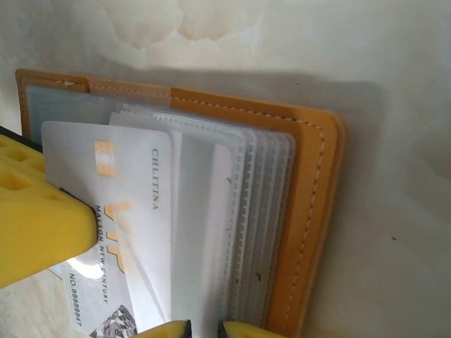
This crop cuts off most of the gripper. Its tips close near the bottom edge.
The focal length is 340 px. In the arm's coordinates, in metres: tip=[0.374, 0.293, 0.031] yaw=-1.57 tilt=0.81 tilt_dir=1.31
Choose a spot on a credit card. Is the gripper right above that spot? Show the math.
Credit card: at (135, 196)
Going straight down, the gripper lands at: (206, 337)
Offset right in the picture: about -0.026 m
Offset up in the picture: about 0.036 m
Picture right, in the arm's axes = (cos(yaw), sin(yaw)) = (cos(-1.57), sin(-1.57)) = (0.001, -1.000)
Picture up, in the arm's axes = (-sin(yaw), cos(yaw)) = (1.000, 0.001)
Move = offset right * picture right + offset up * picture up = -0.026 * (0.001, -1.000) + 0.036 * (1.000, 0.001) = (0.036, 0.026) m
New position = tip + move = (0.374, 0.293) + (0.036, 0.026) = (0.410, 0.319) m
Length of the move = sqrt(0.036^2 + 0.026^2) = 0.044 m
Lined up (within 0.02 m)? 0.044 >= 0.02, so no
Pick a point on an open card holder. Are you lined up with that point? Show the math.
Open card holder: at (317, 213)
Going straight down, the gripper lands at: (206, 337)
Offset right in the picture: about 0.023 m
Offset up in the picture: about 0.037 m
Picture right, in the arm's axes = (cos(yaw), sin(yaw)) = (cos(-1.57), sin(-1.57)) = (0.001, -1.000)
Picture up, in the arm's axes = (-sin(yaw), cos(yaw)) = (1.000, 0.001)
Move = offset right * picture right + offset up * picture up = 0.023 * (0.001, -1.000) + 0.037 * (1.000, 0.001) = (0.037, -0.023) m
New position = tip + move = (0.374, 0.293) + (0.037, -0.023) = (0.411, 0.270) m
Length of the move = sqrt(0.037^2 + (-0.023)^2) = 0.044 m
Lined up (within 0.02 m)? 0.044 >= 0.02, so no
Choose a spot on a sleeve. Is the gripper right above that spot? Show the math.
Sleeve: at (200, 222)
Going straight down, the gripper lands at: (206, 337)
Offset right in the picture: about 0.000 m
Offset up in the picture: about 0.033 m
Picture right, in the arm's axes = (cos(yaw), sin(yaw)) = (cos(-1.57), sin(-1.57)) = (0.001, -1.000)
Picture up, in the arm's axes = (-sin(yaw), cos(yaw)) = (1.000, 0.001)
Move = offset right * picture right + offset up * picture up = 0.000 * (0.001, -1.000) + 0.033 * (1.000, 0.001) = (0.033, 0.000) m
New position = tip + move = (0.374, 0.293) + (0.033, 0.000) = (0.407, 0.293) m
Length of the move = sqrt(0.033^2 + 0.000^2) = 0.033 m
Lined up (within 0.02 m)? 0.033 >= 0.02, so no
